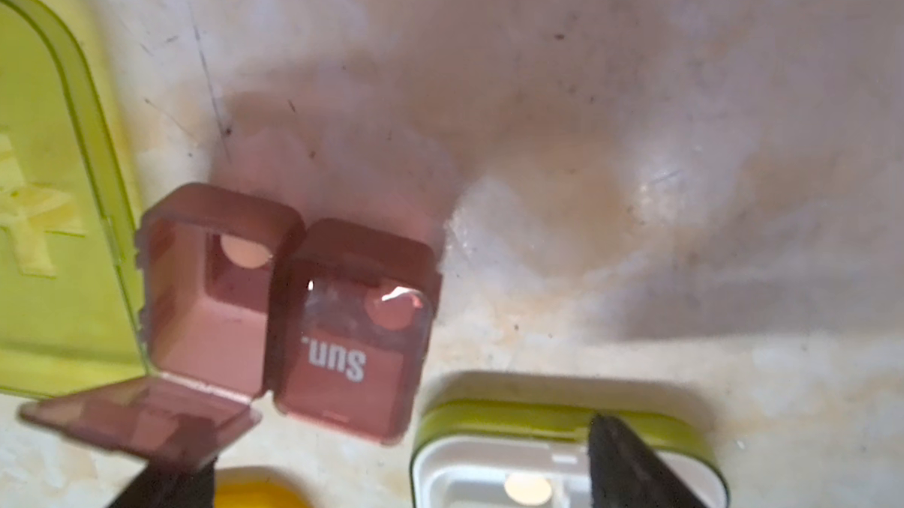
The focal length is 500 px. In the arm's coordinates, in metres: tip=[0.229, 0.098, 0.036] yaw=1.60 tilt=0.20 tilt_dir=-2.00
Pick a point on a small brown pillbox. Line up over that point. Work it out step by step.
Small brown pillbox: pixel (356, 351)
Spot straight below the gripper: (403, 430)
Gap right in the picture ≈ -0.008 m
Gap up in the picture ≈ 0.018 m
Picture right, in the arm's axes = (cos(yaw), sin(yaw)) = (cos(1.60), sin(1.60)) = (-0.029, 1.000)
Picture up, in the arm's axes = (-sin(yaw), cos(yaw)) = (-1.000, -0.029)
Move = gap right * picture right + gap up * picture up = -0.008 * (-0.029, 1.000) + 0.018 * (-1.000, -0.029) = (-0.018, -0.009) m
Goal = tip + move = (0.229, 0.098) + (-0.018, -0.009) = (0.211, 0.089) m
Distance to move = sqrt((-0.018)^2 + (-0.009)^2) = 0.02012 m
Already lined up (within 0.02 m)? 0.02012 >= 0.02, so no
